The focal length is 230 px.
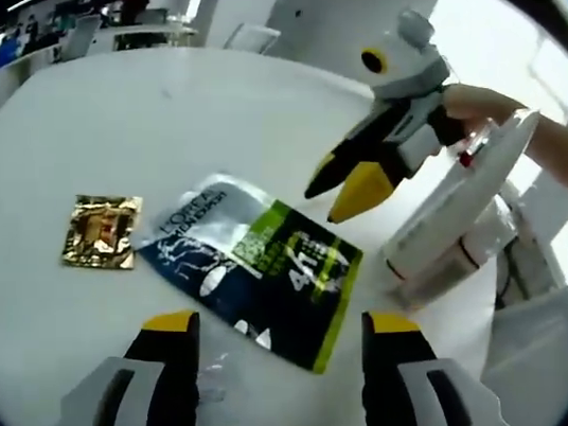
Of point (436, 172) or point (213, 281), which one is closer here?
point (213, 281)

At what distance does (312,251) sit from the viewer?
0.602 ft

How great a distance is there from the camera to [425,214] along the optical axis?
0.139m

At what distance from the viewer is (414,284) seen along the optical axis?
0.156 meters

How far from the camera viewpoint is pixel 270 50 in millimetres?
2761

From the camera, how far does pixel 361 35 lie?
1891mm

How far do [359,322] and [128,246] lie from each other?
0.180 meters

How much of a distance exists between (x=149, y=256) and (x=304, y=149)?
9.46 inches

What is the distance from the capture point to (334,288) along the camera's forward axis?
0.544ft

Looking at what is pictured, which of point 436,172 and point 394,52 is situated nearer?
point 394,52

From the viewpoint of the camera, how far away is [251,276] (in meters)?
0.150

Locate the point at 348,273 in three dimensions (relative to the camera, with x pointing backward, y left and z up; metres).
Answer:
(-0.180, -0.054, -0.052)

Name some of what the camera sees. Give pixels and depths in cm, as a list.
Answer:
- white table (96, 127): 19.6 cm
- small gold sachet (102, 231): 12.6 cm
- long white tube (456, 201): 10.7 cm

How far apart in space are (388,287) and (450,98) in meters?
0.181

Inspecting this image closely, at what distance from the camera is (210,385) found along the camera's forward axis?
0.093 m

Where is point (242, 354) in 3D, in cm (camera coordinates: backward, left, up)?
(-11.3, 2.5, -8.4)

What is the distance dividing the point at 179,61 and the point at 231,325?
0.653 m

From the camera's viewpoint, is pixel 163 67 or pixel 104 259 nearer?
pixel 104 259
